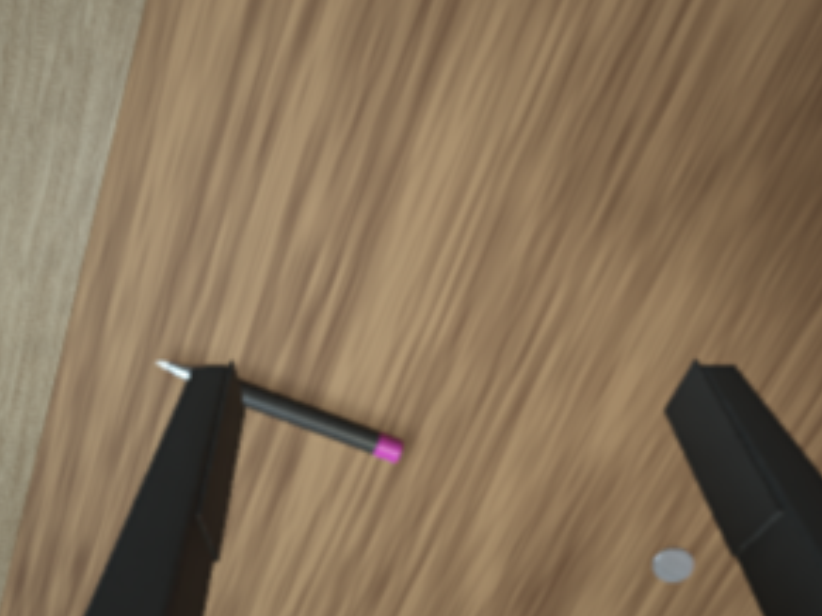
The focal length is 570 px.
Compared with the jaws, the marker at (x=312, y=419) is off to the left.
Ignoring sideways offset, the marker at (x=312, y=419) is ahead of the fingertips along the tool axis by 0.10 meters.
The range from the camera to the coin at (x=673, y=563) is 0.30 meters.
Along where the gripper points, the separation between its tips and the spot at pixel (x=187, y=142) is 0.18 meters.
Ignoring sideways offset, the spot at pixel (x=507, y=425) is ahead of the fingertips along the tool axis by 0.10 meters.
